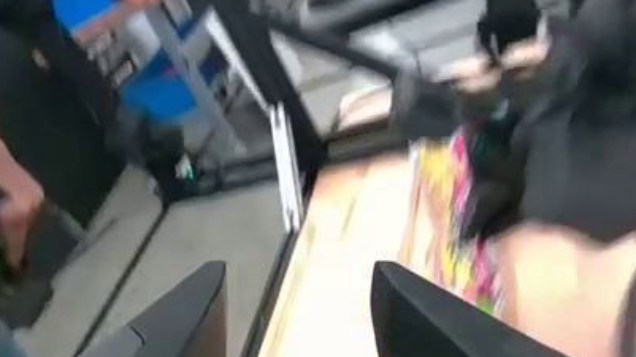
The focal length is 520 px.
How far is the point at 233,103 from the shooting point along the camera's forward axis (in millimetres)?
2516

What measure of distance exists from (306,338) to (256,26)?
34.4cm

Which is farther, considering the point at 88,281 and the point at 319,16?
the point at 88,281

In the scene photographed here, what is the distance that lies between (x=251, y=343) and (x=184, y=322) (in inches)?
17.39

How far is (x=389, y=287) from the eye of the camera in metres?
0.09

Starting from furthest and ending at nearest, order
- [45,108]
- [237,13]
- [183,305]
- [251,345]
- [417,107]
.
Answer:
[45,108], [237,13], [251,345], [417,107], [183,305]

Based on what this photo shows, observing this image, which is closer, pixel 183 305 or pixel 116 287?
pixel 183 305

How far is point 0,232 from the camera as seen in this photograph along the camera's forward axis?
51.2 cm

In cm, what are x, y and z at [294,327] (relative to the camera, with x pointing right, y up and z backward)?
(-2.4, -14.3, -48.6)

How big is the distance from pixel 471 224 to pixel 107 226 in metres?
2.47

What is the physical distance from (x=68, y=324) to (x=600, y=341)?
80.32 inches

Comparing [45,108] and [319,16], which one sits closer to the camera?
[319,16]

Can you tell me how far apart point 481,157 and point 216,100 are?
2193 millimetres

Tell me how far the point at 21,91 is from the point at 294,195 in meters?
2.38

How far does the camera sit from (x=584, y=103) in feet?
0.86

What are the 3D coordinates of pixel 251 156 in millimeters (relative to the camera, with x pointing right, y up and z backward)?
(-102, 33, -766)

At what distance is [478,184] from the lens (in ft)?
1.02

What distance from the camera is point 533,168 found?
282 millimetres

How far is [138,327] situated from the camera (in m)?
0.07

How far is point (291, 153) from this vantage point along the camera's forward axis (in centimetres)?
63.9

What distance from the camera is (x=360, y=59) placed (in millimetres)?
609

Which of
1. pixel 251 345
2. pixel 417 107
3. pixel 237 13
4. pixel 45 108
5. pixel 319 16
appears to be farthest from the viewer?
pixel 45 108

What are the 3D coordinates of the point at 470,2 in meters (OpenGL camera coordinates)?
(0.271, 0.319, -0.981)
